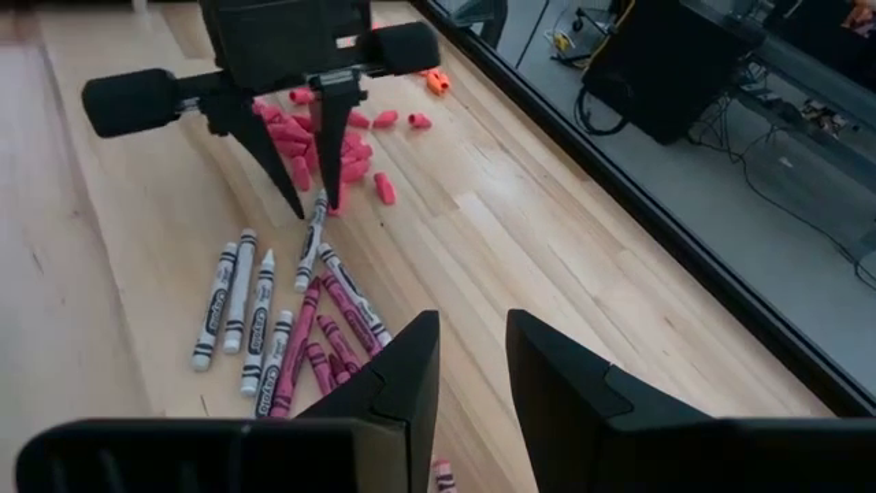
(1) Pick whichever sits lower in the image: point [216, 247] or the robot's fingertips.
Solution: The robot's fingertips.
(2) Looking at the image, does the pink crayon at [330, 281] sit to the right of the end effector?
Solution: No.
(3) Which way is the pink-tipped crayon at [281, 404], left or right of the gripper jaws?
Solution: Left.
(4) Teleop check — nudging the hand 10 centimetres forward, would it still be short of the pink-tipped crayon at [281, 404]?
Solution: No.
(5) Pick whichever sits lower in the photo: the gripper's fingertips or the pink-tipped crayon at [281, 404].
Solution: The pink-tipped crayon at [281, 404].
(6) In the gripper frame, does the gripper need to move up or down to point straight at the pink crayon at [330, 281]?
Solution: Down.
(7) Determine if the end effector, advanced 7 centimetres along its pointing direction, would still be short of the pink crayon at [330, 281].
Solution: Yes.
